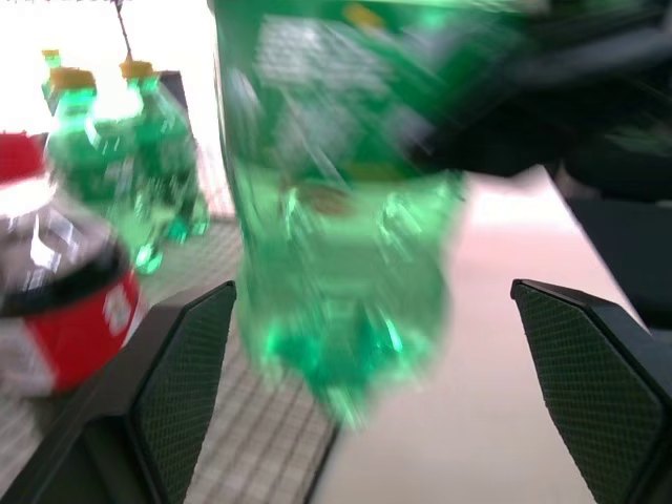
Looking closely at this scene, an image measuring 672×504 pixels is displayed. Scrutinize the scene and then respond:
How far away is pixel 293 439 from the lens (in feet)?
0.692

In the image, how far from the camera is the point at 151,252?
0.348 meters

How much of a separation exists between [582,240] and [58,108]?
0.443 meters

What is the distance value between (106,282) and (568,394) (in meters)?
0.163

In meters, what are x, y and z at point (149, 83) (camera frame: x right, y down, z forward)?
(-0.153, -0.141, 0.342)

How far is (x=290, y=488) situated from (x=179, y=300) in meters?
0.146

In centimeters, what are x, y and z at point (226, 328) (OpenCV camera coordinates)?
(-2.6, 1.8, 9.9)

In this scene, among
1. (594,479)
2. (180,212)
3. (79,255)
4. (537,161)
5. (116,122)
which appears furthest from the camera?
(180,212)

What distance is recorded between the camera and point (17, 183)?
0.150 meters

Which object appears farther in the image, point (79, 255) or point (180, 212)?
point (180, 212)

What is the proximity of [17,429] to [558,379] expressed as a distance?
26.5 centimetres

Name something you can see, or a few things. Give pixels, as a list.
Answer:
- bottle (337,274)

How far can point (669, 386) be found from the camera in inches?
2.31

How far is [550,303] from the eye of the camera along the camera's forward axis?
3.44 inches

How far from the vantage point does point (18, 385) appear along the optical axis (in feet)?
0.554

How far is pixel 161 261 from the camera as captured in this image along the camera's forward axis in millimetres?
365

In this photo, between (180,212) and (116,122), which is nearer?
(116,122)

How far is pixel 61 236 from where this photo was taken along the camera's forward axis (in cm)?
15.8
